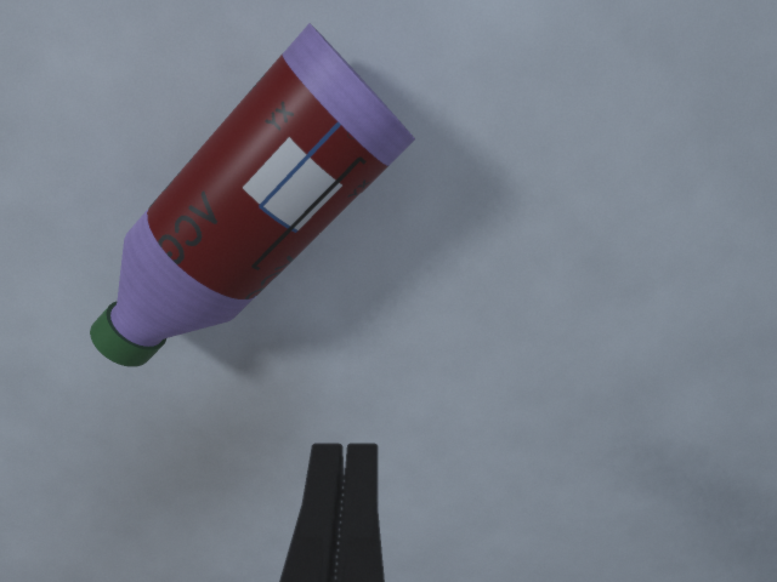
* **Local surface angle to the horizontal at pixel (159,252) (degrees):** 26°
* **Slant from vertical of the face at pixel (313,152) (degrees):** 84°
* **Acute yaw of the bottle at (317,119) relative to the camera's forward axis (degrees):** 51°
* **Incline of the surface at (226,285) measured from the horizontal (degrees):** 30°
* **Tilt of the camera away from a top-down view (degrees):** 24°
